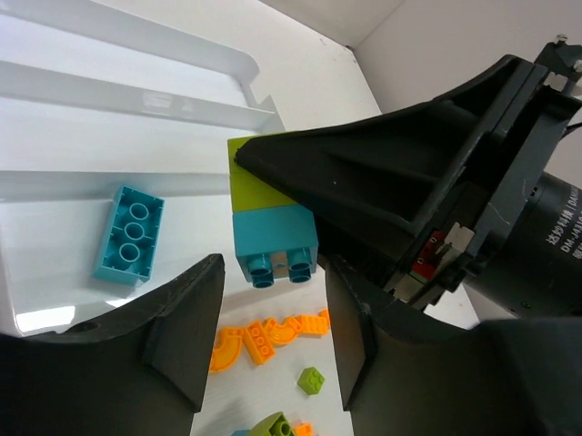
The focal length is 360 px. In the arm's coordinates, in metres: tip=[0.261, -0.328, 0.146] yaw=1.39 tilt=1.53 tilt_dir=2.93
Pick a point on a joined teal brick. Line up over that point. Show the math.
Joined teal brick: pixel (275, 241)
Spot straight below the gripper: (279, 261)
Gap right in the image ≈ -0.010 m
Gap up in the image ≈ 0.000 m
Image right, in the arm's axes = (cos(yaw), sin(yaw)) = (cos(1.39), sin(1.39)) = (0.180, 0.984)
Image up, in the arm's axes = (-sin(yaw), cos(yaw)) = (-0.984, 0.180)
Move = gap right * image right + gap up * image up = -0.010 * (0.180, 0.984) + 0.000 * (-0.984, 0.180) = (-0.002, -0.010) m
New position = tip + move = (0.261, -0.328) + (-0.002, -0.010) = (0.259, -0.338) m
Distance to move = sqrt((-0.002)^2 + (-0.010)^2) = 0.010 m
Lined up to begin with (within 0.02 m)? 0.010 < 0.02, so yes
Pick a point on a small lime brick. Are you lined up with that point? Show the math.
Small lime brick: pixel (311, 380)
Spot straight below the gripper: (279, 261)
Gap right in the image ≈ 0.135 m
Gap up in the image ≈ -0.007 m
Image right, in the arm's axes = (cos(yaw), sin(yaw)) = (cos(1.39), sin(1.39)) = (0.180, 0.984)
Image up, in the arm's axes = (-sin(yaw), cos(yaw)) = (-0.984, 0.180)
Move = gap right * image right + gap up * image up = 0.135 * (0.180, 0.984) + (-0.007) * (-0.984, 0.180) = (0.031, 0.132) m
New position = tip + move = (0.261, -0.328) + (0.031, 0.132) = (0.292, -0.196) m
Distance to move = sqrt(0.031^2 + 0.132^2) = 0.136 m
Lined up (within 0.02 m)? 0.136 >= 0.02, so no
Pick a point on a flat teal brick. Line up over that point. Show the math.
Flat teal brick: pixel (129, 233)
Spot straight below the gripper: (279, 261)
Gap right in the image ≈ -0.039 m
Gap up in the image ≈ 0.064 m
Image right, in the arm's axes = (cos(yaw), sin(yaw)) = (cos(1.39), sin(1.39)) = (0.180, 0.984)
Image up, in the arm's axes = (-sin(yaw), cos(yaw)) = (-0.984, 0.180)
Move = gap right * image right + gap up * image up = -0.039 * (0.180, 0.984) + 0.064 * (-0.984, 0.180) = (-0.070, -0.027) m
New position = tip + move = (0.261, -0.328) + (-0.070, -0.027) = (0.191, -0.355) m
Distance to move = sqrt((-0.070)^2 + (-0.027)^2) = 0.075 m
Lined up to begin with (within 0.02 m)? 0.075 >= 0.02, so no
